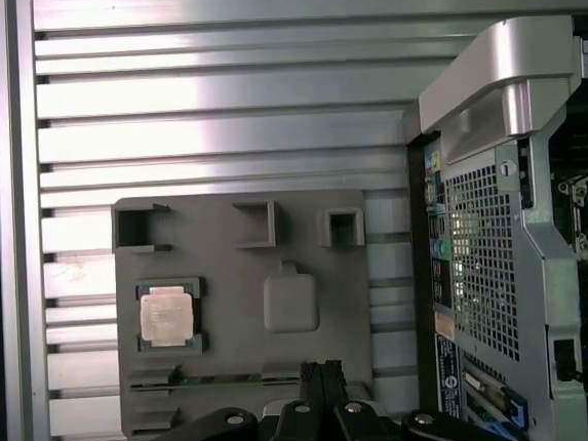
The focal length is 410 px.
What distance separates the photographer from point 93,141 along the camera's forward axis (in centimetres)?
36.0

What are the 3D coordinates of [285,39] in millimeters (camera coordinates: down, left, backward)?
(-163, 7, -366)

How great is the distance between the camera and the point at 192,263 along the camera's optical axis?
0.352 m

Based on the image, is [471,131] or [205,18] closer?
[471,131]

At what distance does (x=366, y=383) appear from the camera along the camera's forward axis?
0.353m

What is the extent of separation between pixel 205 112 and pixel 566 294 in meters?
0.300

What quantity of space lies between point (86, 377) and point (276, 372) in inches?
6.64

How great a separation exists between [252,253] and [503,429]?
0.719 feet

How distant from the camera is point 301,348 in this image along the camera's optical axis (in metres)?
0.352

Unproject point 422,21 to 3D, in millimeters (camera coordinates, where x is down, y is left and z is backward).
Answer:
(-182, -117, -368)

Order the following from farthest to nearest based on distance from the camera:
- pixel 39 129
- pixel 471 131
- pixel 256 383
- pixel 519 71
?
pixel 39 129, pixel 256 383, pixel 471 131, pixel 519 71

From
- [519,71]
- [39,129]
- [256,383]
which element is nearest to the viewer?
[519,71]

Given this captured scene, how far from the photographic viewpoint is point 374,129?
1.196ft

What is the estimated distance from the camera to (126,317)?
349 mm

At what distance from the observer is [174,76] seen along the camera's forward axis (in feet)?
1.191

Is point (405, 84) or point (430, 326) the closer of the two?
point (430, 326)

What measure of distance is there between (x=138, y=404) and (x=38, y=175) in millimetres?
220

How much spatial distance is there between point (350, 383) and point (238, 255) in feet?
0.482

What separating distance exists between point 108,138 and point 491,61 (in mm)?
308

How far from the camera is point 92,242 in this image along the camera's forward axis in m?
0.358

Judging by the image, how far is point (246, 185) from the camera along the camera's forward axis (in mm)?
361

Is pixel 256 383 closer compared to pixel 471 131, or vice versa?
pixel 471 131

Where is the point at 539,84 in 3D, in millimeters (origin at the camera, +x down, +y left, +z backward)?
(-67, -121, -198)
